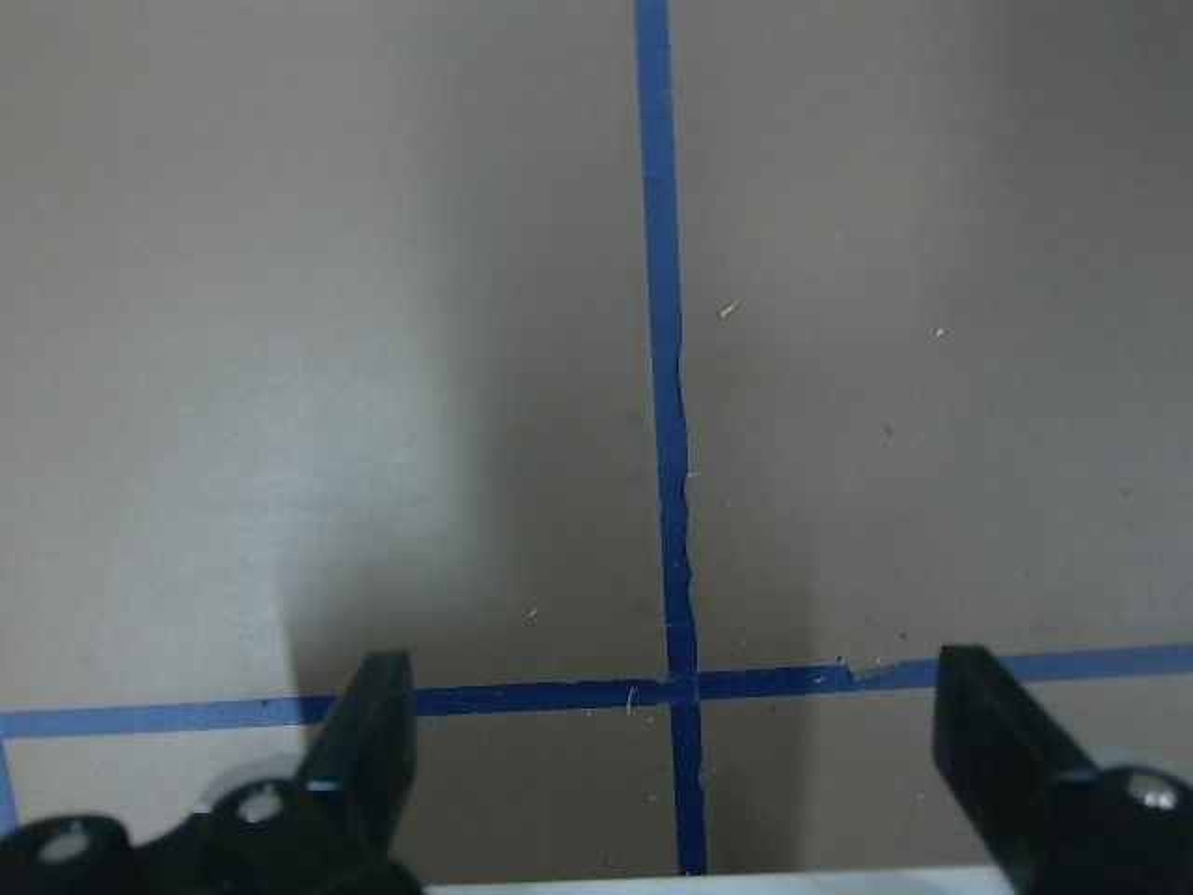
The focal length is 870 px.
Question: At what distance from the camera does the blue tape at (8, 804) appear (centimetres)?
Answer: Roughly 30.6 centimetres from the viewpoint.

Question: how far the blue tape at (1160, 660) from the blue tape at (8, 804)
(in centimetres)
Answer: It's about 39.8 centimetres.

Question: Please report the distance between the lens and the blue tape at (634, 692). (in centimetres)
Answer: It's about 29.2 centimetres away.

